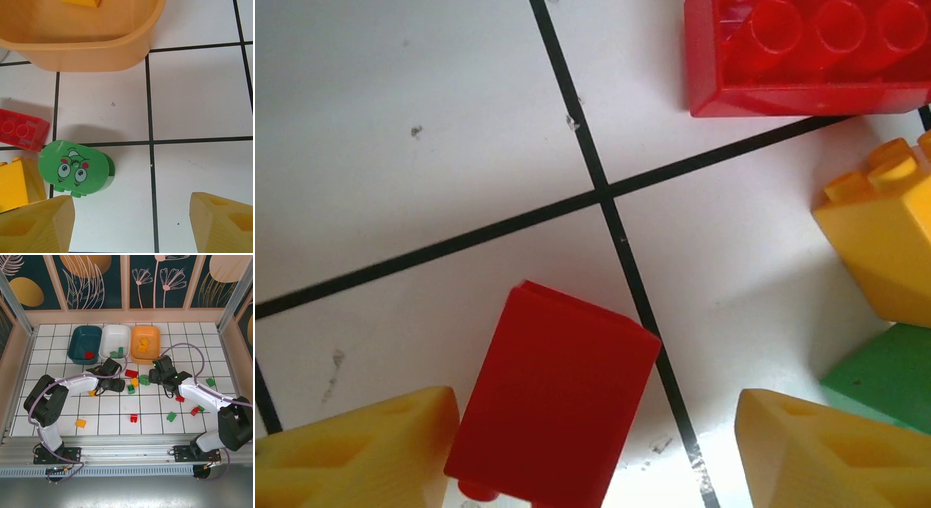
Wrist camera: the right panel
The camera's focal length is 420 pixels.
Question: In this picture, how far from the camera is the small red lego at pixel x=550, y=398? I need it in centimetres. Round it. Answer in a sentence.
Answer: The camera is 8 cm from the small red lego at pixel x=550, y=398.

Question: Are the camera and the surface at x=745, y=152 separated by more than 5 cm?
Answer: yes

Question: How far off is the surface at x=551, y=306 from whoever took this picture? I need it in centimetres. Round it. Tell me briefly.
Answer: About 8 cm.

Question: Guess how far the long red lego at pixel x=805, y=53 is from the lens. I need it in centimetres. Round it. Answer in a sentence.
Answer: The depth is 10 cm.

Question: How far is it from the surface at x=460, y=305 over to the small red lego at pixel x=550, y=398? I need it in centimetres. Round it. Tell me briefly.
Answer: Looks like 4 cm.

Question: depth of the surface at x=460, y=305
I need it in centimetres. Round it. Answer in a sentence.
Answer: It's about 11 cm away.

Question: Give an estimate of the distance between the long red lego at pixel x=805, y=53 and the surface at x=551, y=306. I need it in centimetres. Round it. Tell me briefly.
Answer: About 8 cm apart.

